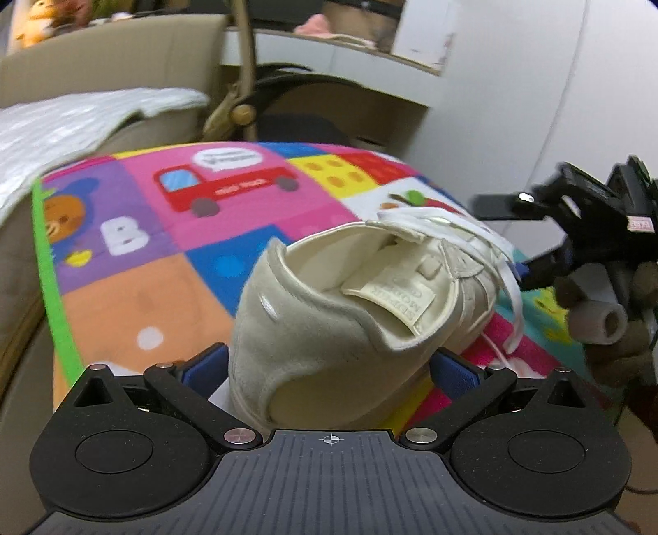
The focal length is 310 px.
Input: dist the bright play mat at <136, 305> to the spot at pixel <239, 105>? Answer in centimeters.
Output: 62.8cm
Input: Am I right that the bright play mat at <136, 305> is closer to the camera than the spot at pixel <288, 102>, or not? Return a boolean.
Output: true
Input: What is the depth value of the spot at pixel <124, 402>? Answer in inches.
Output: 2.5in
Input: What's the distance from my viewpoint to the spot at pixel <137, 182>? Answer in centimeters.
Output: 26.6cm
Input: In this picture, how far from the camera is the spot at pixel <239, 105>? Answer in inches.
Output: 25.3in
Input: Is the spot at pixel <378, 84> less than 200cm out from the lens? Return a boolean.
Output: true
